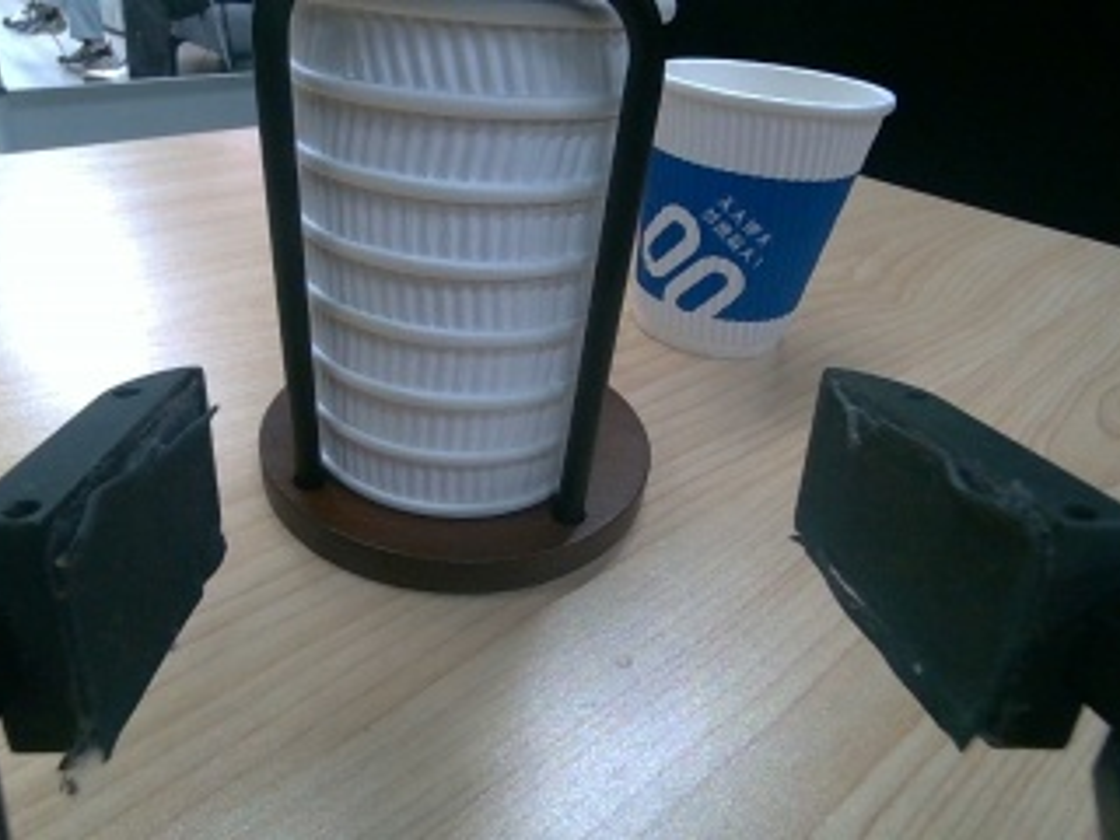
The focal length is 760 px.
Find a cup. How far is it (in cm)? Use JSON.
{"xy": [768, 127], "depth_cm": 22.8}
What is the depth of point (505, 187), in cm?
13.8
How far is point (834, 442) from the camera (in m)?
0.09
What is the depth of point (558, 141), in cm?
13.7
